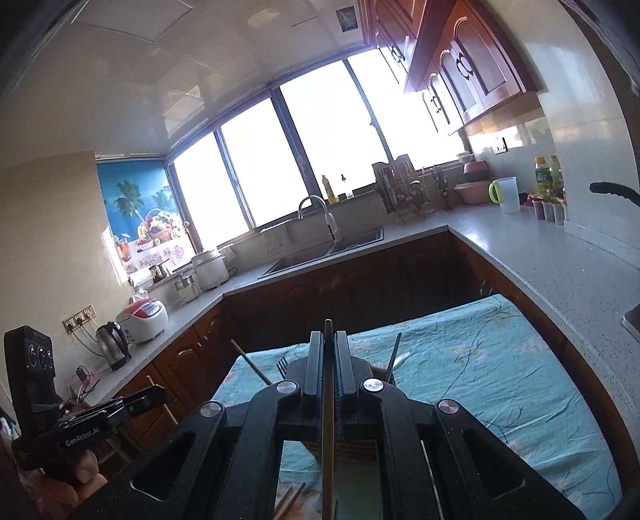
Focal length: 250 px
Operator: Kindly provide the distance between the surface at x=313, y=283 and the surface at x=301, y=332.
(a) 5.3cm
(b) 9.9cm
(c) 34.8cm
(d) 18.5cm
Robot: c
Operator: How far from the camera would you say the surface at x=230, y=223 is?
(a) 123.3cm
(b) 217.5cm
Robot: b
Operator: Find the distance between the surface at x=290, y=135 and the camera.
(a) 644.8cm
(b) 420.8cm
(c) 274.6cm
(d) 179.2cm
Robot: d
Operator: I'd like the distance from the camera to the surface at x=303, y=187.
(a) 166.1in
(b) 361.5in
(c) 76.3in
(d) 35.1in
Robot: c
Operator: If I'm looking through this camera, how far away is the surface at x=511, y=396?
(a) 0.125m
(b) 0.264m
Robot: b
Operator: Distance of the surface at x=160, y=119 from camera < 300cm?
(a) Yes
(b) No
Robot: a
